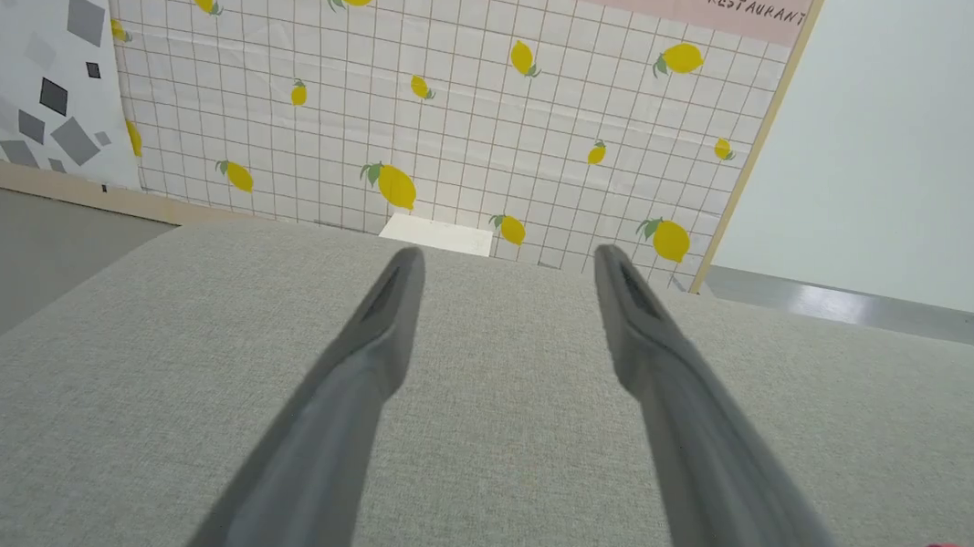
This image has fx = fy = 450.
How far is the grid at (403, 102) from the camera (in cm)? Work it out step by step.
Physical size ≈ 124.2 cm
Edge pixels: (118, 52), (744, 162)
Apparent size = sqrt((744 - 118)^2 + (162 - 52)^2) = 636 px
Distance from the camera = focal length * physical size / apparent size = 450 * 124.2 / 636 = 87.9 cm
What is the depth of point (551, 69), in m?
0.824
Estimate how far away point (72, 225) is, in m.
0.980
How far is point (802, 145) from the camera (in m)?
1.025
